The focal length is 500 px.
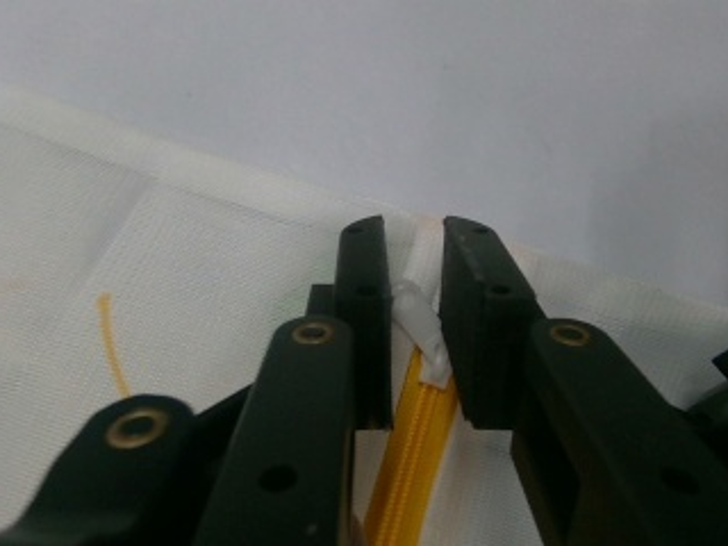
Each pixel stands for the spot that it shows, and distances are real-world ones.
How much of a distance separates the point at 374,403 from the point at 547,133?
0.096 meters

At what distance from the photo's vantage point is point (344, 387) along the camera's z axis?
6.1 cm

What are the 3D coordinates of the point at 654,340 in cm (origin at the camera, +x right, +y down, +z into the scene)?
(6.2, 1.4, 10.3)

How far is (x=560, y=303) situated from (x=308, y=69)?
9.1 centimetres

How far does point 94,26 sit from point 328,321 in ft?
0.390

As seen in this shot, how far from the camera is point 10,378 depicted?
0.100 meters

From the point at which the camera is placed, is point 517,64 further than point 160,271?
Yes

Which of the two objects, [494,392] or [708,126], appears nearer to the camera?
[494,392]

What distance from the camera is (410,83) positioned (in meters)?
0.138

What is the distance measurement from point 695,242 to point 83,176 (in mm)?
154

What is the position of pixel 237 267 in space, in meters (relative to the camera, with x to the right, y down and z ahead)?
(-0.029, -0.001, 0.113)

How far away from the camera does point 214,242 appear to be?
11.5cm

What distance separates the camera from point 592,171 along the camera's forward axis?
0.132m

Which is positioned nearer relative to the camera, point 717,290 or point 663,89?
point 717,290

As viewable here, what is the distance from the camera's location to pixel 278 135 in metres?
0.128

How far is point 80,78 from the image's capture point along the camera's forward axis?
12.9cm

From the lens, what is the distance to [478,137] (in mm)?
133
